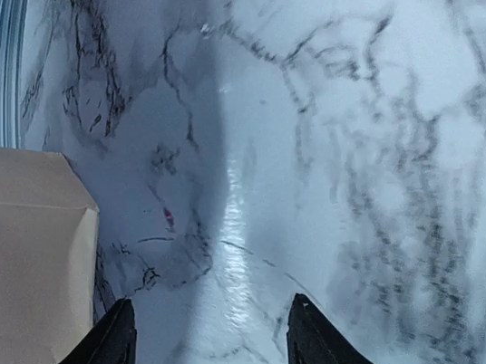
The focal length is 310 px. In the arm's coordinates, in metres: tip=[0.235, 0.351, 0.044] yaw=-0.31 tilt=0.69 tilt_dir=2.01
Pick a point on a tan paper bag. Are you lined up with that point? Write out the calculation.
Tan paper bag: at (13, 218)
Spot straight below the gripper: (249, 284)
Gap right in the image: about -0.089 m
Gap up in the image: about 0.026 m
Image right, in the arm's axes = (cos(yaw), sin(yaw)) = (cos(-0.31), sin(-0.31)) = (0.952, -0.305)
Image up, in the arm's axes = (-sin(yaw), cos(yaw)) = (0.305, 0.952)
Move = gap right * image right + gap up * image up = -0.089 * (0.952, -0.305) + 0.026 * (0.305, 0.952) = (-0.077, 0.052) m
New position = tip + move = (0.235, 0.351) + (-0.077, 0.052) = (0.158, 0.403) m
Length of the move = sqrt((-0.077)^2 + 0.052^2) = 0.093 m
Lined up (within 0.02 m)? 0.093 >= 0.02, so no
